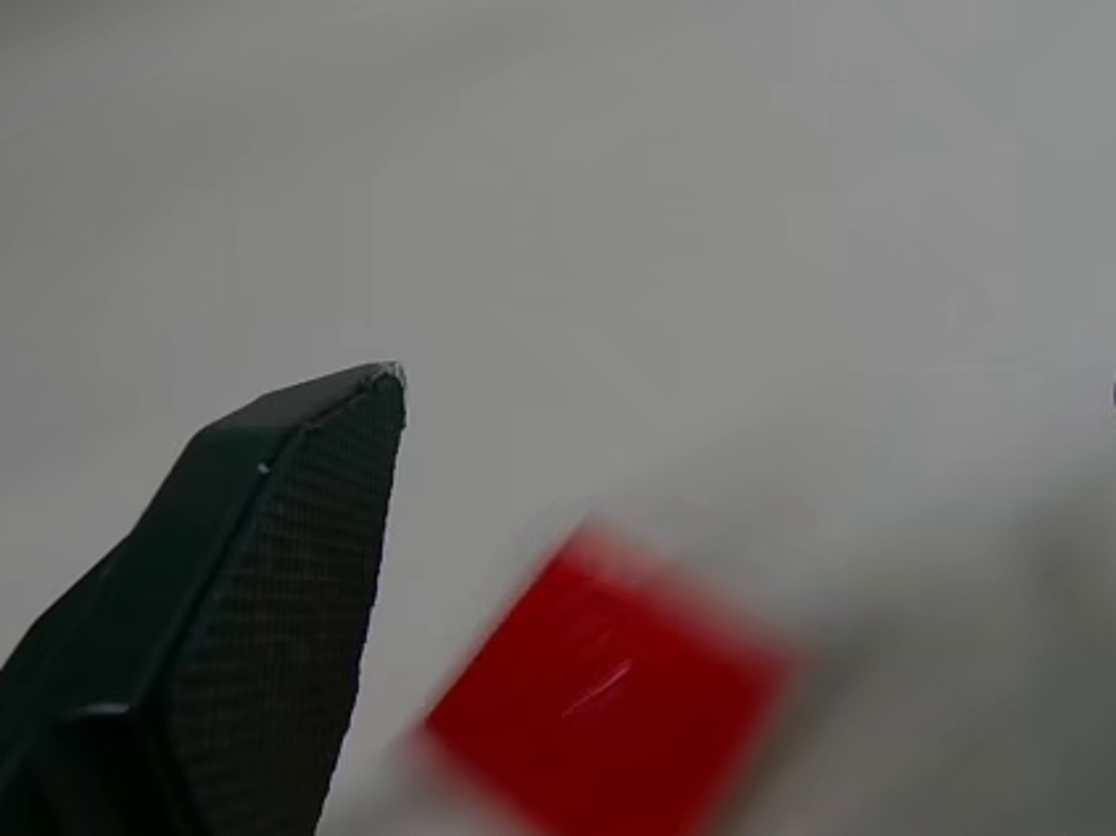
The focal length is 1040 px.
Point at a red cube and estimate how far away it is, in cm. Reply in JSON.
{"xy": [605, 705], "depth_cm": 9.7}
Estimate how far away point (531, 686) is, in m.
0.098
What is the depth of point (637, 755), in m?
0.095
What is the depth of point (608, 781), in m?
0.094
